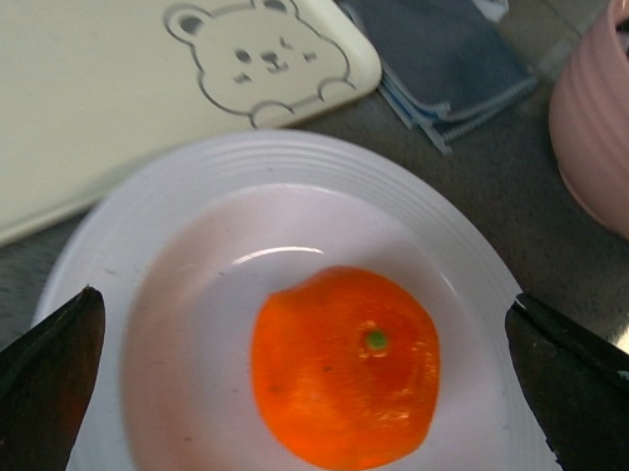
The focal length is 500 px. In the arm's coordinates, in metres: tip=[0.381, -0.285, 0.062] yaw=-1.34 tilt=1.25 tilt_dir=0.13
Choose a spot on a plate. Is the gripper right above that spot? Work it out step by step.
Plate: pixel (229, 218)
Going straight down, the gripper lands at: (184, 443)
Gap right in the image ≈ 0.006 m
Gap up in the image ≈ 0.088 m
Image right, in the arm's axes = (cos(yaw), sin(yaw)) = (cos(-1.34), sin(-1.34)) = (0.229, -0.973)
Image up, in the arm's axes = (-sin(yaw), cos(yaw)) = (0.973, 0.229)
Move = gap right × image right + gap up × image up = 0.006 × (0.229, -0.973) + 0.088 × (0.973, 0.229) = (0.087, 0.014) m
Goal = tip + move = (0.381, -0.285) + (0.087, 0.014) = (0.468, -0.271) m
Length of the move = √(0.087² + 0.014²) = 0.088 m
Lined up (within 0.02 m)? 0.088 ≥ 0.02, so no
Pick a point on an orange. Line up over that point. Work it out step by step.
Orange: pixel (345, 345)
Going straight down, the gripper lands at: (184, 443)
Gap right in the image ≈ 0.043 m
Gap up in the image ≈ 0.024 m
Image right, in the arm's axes = (cos(yaw), sin(yaw)) = (cos(-1.34), sin(-1.34)) = (0.229, -0.973)
Image up, in the arm's axes = (-sin(yaw), cos(yaw)) = (0.973, 0.229)
Move = gap right × image right + gap up × image up = 0.043 × (0.229, -0.973) + 0.024 × (0.973, 0.229) = (0.033, -0.036) m
Goal = tip + move = (0.381, -0.285) + (0.033, -0.036) = (0.414, -0.321) m
Length of the move = √(0.033² + (-0.036)²) = 0.049 m
Lined up to begin with (within 0.02 m)? 0.049 ≥ 0.02, so no
